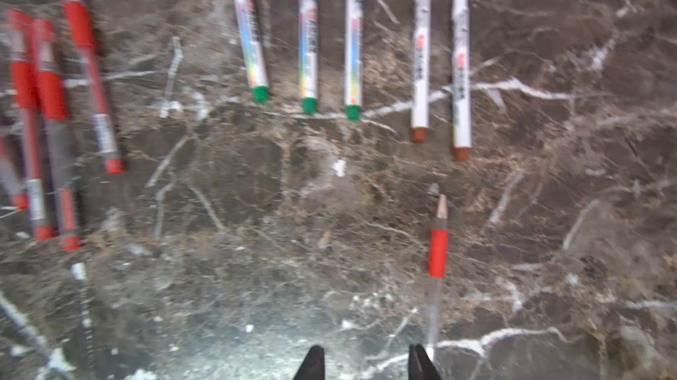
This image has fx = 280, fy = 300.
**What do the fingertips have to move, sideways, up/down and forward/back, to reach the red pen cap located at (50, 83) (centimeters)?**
Left: 20.9 cm, then up: 5.9 cm, then forward: 13.4 cm.

